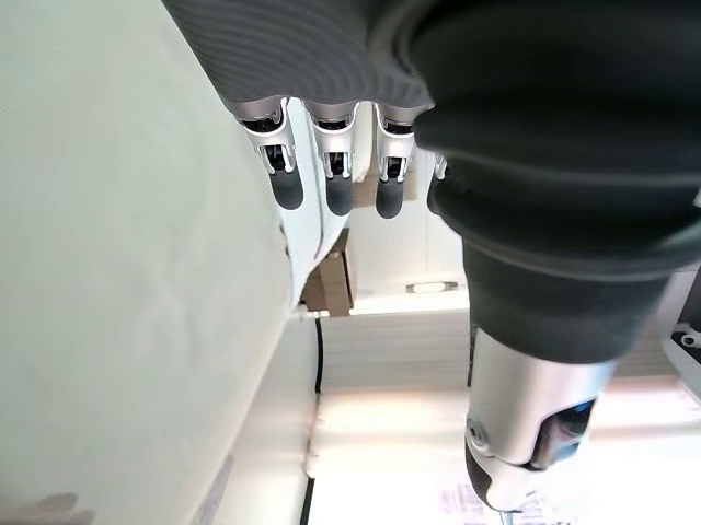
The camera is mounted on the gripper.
Operator: Range to point column 391, row 156? (Unit: cm)
Robot: 15.1
Operator: Range to point column 111, row 434? (Unit: cm)
Robot: 26.3
Operator: Range to point column 14, row 492? (Unit: cm)
Robot: 21.6
